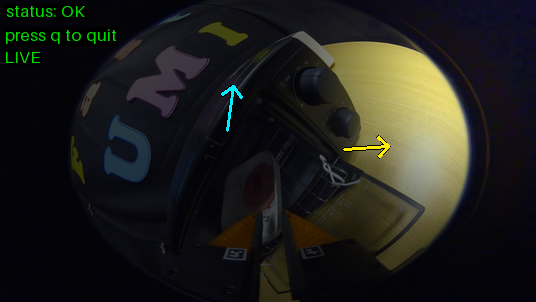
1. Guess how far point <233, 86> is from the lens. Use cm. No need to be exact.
8
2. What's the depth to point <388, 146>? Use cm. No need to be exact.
15
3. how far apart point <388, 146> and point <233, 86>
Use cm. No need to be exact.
22
